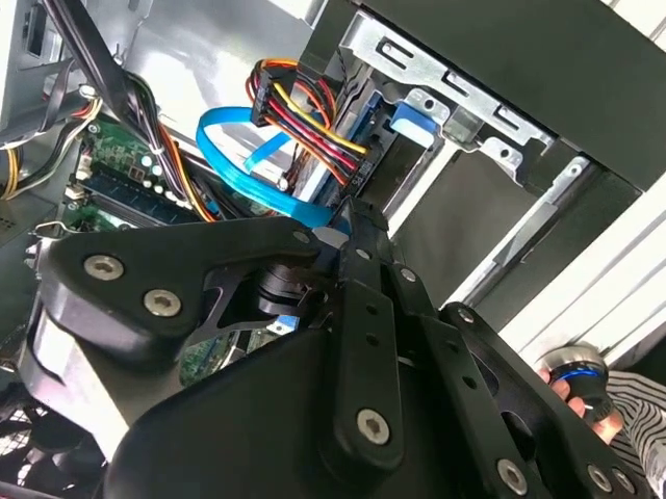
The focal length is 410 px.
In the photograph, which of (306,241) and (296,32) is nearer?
(306,241)

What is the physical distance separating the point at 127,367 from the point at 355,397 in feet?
0.13

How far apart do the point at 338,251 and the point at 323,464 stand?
0.238 feet

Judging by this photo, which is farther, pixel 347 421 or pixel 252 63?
pixel 252 63

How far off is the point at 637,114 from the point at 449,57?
0.07 metres

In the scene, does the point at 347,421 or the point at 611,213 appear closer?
the point at 347,421

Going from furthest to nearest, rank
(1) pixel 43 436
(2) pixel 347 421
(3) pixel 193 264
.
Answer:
1. (1) pixel 43 436
2. (3) pixel 193 264
3. (2) pixel 347 421

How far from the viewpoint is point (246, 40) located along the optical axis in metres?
0.28

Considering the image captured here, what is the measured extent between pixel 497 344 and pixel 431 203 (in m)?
0.21

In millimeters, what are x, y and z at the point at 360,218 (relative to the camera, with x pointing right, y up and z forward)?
(11, 10, 151)

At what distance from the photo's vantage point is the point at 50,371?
0.249 feet

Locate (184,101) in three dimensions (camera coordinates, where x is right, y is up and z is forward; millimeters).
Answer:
(-109, 108, 306)

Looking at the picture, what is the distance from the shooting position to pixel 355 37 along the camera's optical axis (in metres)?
0.13

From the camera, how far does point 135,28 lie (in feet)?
0.74

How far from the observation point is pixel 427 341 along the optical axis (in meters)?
0.10

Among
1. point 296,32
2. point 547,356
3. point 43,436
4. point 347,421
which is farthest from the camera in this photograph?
point 547,356

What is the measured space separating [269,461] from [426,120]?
12.9cm

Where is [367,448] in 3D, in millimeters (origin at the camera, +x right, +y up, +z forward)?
(5, -31, 62)

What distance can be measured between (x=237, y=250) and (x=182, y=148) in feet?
0.85

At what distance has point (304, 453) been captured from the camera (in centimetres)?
6.5

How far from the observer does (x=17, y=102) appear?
0.693 feet

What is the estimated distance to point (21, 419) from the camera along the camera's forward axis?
32.3cm

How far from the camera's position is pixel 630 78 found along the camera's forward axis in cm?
13.0
